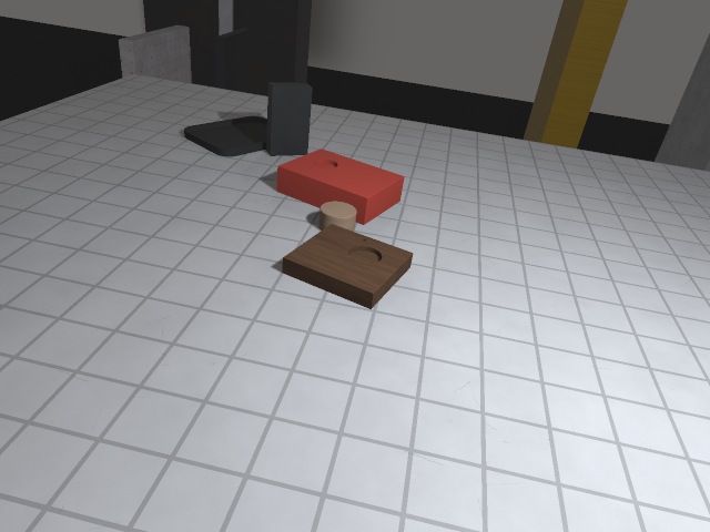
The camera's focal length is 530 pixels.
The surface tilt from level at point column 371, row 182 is 0°.
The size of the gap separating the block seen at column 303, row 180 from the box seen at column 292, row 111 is 0.06 m.
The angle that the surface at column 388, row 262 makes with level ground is 0°.
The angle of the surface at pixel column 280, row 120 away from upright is 0°.
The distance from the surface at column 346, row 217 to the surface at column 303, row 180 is 0.09 m.
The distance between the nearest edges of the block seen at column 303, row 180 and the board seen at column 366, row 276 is 0.05 m.
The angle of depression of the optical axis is 31°.
